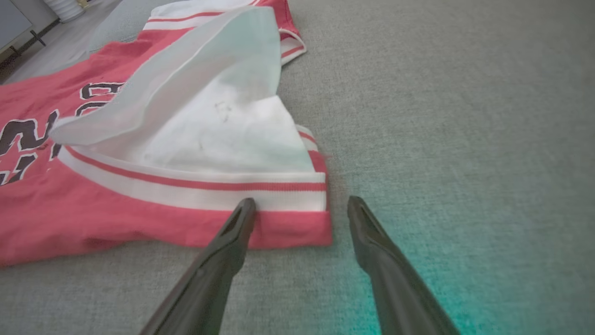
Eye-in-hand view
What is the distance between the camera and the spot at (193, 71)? That's 0.116 m.
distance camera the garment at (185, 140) Close to 0.109 m.
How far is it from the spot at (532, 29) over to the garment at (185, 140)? Roughly 0.250 m in a straight line.
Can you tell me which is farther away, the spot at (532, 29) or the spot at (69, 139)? The spot at (532, 29), I'd say.
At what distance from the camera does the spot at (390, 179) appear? Close to 0.112 m.
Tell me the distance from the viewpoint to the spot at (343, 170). 0.118 m or so.
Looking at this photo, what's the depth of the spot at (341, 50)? 0.172 m, roughly.
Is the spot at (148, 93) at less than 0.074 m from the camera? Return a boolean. false
